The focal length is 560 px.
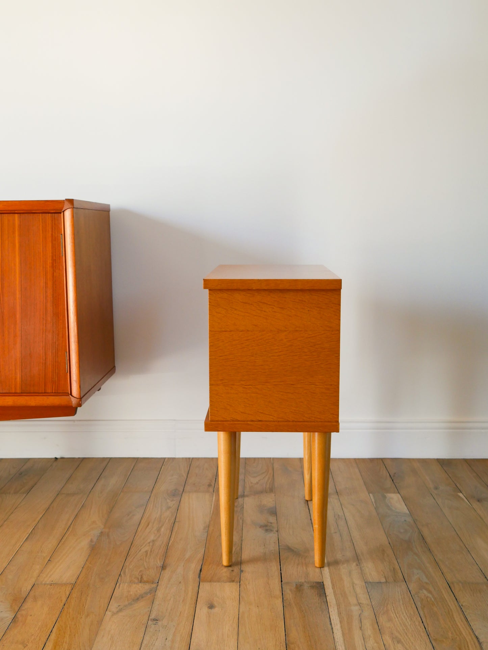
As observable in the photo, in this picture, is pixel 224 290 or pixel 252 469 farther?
pixel 252 469

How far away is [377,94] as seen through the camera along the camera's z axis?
67.0 inches

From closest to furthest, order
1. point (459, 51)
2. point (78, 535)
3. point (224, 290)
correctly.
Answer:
point (224, 290) < point (78, 535) < point (459, 51)

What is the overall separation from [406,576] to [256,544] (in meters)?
0.35

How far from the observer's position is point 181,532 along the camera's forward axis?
1.40 meters

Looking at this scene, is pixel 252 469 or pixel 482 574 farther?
pixel 252 469

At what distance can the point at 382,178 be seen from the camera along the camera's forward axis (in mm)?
1744

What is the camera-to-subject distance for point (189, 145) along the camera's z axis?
173 centimetres

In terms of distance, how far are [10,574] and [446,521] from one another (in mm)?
1051

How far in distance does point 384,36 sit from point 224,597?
157 cm

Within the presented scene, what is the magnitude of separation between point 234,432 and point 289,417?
15cm

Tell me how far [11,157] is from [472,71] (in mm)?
1425

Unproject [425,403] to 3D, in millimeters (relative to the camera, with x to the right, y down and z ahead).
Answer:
(596, 258, 1853)

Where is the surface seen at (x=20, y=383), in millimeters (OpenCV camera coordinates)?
(-586, 154, 1480)

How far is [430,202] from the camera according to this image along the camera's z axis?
1.75 meters

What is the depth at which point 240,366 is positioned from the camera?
46.1 inches

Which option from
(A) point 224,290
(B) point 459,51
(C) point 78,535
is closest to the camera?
(A) point 224,290

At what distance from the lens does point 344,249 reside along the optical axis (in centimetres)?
178

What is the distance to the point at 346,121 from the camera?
1.72m

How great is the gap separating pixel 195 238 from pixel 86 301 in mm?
433

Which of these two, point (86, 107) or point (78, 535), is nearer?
point (78, 535)

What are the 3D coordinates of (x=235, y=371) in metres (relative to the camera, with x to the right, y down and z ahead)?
(-0.02, 0.10, 1.18)

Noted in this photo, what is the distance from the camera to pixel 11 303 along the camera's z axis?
145 centimetres
